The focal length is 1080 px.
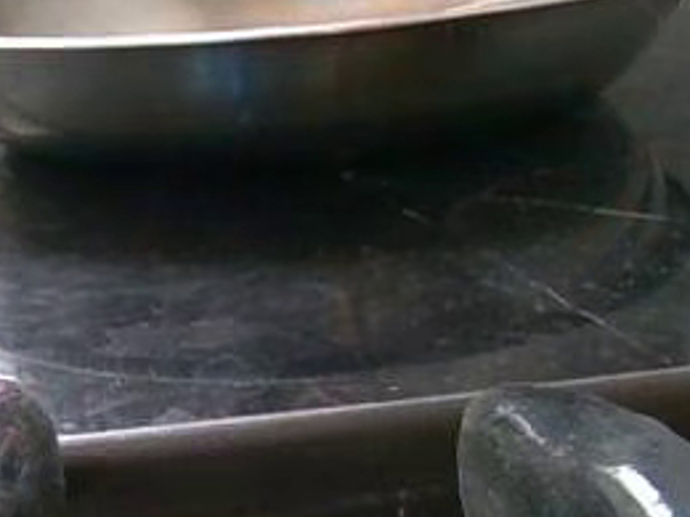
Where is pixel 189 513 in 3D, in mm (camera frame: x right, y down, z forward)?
(-19, 32, 129)

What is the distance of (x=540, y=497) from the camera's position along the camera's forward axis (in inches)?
3.33

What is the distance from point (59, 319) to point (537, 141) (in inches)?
4.91

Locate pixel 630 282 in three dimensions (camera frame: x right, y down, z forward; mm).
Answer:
(43, 4, 172)

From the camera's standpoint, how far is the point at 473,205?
0.692 feet

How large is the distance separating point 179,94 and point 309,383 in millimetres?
76

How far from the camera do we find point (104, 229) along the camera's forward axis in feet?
0.68

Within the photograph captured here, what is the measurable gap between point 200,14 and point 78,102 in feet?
0.49

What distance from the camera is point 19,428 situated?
0.295 feet

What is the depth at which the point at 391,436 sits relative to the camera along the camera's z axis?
131 mm

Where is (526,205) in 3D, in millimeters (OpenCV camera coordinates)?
(33, -10, 210)

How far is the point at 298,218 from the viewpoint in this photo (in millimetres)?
207

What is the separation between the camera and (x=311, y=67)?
0.19 m

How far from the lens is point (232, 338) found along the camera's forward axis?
0.16m

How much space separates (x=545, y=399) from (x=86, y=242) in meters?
0.12

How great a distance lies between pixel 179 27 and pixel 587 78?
6.19 inches

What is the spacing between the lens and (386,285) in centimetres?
17.5
